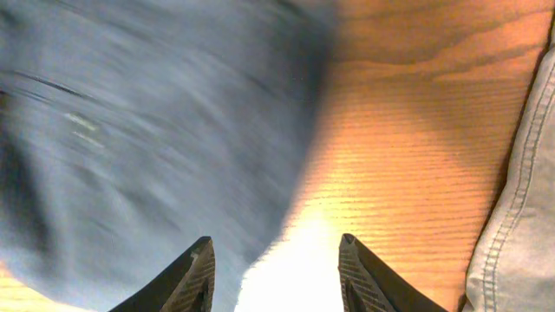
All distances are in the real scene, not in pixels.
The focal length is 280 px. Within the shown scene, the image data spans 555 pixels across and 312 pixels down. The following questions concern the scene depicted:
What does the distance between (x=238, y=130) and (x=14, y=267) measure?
0.215 metres

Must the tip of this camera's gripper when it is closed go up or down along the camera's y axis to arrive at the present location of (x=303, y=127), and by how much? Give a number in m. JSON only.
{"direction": "up", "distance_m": 0.055}

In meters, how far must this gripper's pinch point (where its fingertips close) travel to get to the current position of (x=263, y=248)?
0.133

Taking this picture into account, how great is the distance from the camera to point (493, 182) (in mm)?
215

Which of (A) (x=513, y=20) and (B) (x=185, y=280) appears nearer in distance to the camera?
(B) (x=185, y=280)

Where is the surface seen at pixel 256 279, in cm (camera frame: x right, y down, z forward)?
(-1.5, 9.9, 22.3)

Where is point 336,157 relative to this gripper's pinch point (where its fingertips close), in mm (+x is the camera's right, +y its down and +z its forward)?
(47, -33, 122)

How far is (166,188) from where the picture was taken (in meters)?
0.221

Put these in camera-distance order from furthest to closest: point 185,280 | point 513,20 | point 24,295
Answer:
point 24,295
point 513,20
point 185,280

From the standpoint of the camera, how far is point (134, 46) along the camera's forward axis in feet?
0.708

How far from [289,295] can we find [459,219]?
5.73 inches

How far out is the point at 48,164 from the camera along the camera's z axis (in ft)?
0.729

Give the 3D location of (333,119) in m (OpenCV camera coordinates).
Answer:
(0.045, -0.027, 0.215)

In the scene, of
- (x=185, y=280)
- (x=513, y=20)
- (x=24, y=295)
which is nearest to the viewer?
(x=185, y=280)

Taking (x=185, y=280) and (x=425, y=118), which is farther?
(x=425, y=118)

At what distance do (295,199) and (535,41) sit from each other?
8.48 inches

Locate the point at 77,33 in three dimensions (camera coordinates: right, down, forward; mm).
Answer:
(-153, -94, 216)

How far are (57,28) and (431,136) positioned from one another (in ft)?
0.987

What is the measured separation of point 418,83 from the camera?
0.697ft

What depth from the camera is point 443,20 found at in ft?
0.687

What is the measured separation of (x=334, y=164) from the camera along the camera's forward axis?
0.712 ft

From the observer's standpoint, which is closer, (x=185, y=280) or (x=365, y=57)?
(x=185, y=280)

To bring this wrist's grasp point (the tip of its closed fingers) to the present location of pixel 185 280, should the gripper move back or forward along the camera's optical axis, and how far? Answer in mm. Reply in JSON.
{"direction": "back", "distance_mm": 29}

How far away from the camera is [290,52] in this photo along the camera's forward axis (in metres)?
0.213

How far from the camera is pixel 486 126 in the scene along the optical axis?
213 millimetres

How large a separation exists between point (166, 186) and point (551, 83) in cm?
29.8

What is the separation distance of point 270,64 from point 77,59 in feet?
0.496
